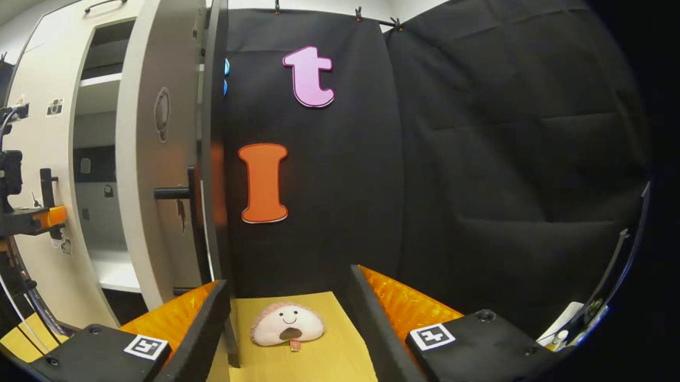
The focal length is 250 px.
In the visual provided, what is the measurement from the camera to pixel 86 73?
0.598ft

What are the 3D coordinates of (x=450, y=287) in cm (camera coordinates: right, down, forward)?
(25.8, 24.0, 47.5)

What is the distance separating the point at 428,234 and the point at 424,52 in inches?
18.37

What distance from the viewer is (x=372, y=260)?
534mm

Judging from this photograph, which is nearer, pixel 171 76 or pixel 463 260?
pixel 171 76

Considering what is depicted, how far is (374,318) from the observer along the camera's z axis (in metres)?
0.09

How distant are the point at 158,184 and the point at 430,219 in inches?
20.49

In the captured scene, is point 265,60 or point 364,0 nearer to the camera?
point 265,60

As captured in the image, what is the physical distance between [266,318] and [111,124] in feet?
1.34

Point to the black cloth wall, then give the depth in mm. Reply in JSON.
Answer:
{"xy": [482, 145], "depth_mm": 412}

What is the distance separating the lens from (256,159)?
41.7 cm

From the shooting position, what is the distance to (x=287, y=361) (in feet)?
0.90

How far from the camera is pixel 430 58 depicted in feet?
1.52

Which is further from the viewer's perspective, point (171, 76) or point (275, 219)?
point (275, 219)

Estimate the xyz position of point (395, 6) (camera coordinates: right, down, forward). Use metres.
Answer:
(0.312, -0.882, 0.772)

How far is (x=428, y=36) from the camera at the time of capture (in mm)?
451

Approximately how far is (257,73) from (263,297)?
0.51m

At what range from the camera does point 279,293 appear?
0.46 metres
